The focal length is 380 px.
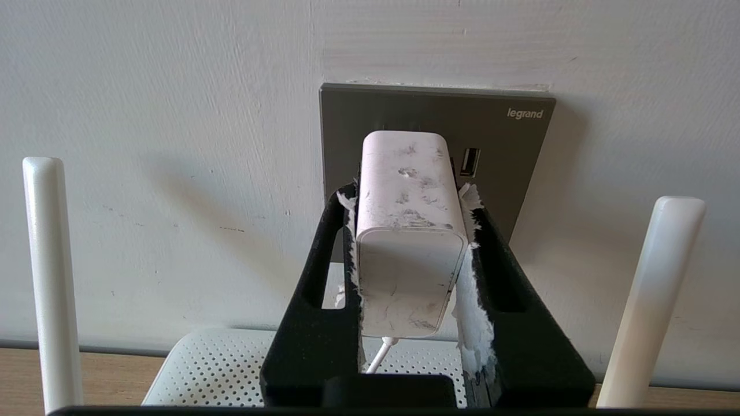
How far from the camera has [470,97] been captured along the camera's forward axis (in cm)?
14.8

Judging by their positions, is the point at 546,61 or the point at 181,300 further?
the point at 181,300

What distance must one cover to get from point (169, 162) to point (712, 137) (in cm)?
24.5

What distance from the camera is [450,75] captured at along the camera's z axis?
0.15 meters

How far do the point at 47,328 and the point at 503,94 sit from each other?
0.753 ft

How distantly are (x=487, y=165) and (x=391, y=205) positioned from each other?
3.08 inches

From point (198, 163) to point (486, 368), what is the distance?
0.16 metres

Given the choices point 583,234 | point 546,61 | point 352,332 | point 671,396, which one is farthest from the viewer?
point 671,396

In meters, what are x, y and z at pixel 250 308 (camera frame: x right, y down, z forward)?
(-0.075, 0.060, 0.234)

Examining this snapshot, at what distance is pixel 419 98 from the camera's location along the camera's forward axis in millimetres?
149

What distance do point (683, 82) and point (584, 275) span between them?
0.346 feet

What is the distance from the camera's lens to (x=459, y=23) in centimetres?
14.1

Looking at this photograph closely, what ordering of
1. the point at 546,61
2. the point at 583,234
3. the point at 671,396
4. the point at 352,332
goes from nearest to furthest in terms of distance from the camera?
the point at 352,332 → the point at 546,61 → the point at 583,234 → the point at 671,396

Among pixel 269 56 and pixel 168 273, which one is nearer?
pixel 269 56

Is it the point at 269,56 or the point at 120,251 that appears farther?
the point at 120,251

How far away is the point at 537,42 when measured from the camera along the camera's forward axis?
0.14 metres

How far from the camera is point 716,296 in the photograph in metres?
0.21

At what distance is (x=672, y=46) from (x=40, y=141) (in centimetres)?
27.3

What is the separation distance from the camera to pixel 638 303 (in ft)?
0.48

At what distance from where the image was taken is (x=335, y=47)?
0.483 feet

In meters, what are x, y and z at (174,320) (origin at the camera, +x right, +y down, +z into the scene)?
(-0.128, 0.070, 0.244)

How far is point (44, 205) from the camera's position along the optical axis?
0.537 ft

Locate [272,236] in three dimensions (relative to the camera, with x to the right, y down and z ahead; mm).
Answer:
(-53, 13, 201)
